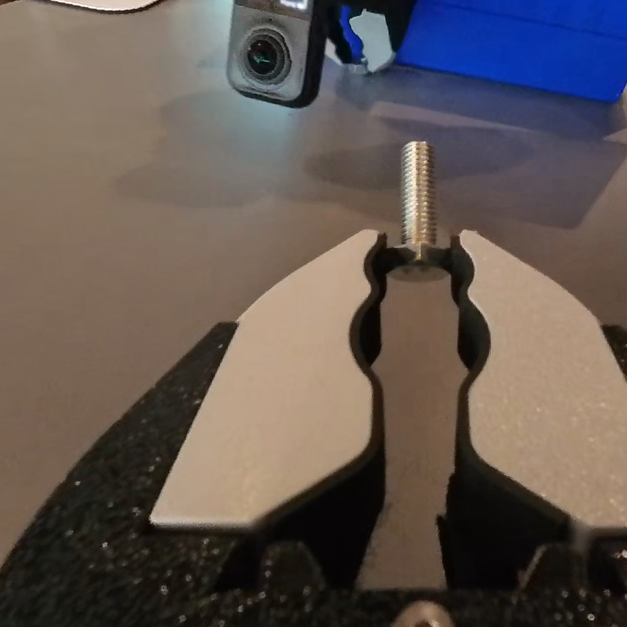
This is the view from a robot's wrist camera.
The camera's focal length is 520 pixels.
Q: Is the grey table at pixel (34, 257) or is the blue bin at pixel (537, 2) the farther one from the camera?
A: The blue bin
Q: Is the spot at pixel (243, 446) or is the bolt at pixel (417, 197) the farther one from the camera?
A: The bolt at pixel (417, 197)
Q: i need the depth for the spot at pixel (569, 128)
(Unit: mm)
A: 339 millimetres
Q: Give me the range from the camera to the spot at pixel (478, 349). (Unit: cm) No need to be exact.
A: 9 centimetres
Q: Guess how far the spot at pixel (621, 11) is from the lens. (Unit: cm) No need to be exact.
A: 31 centimetres
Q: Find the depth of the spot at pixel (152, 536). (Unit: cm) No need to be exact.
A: 7 centimetres
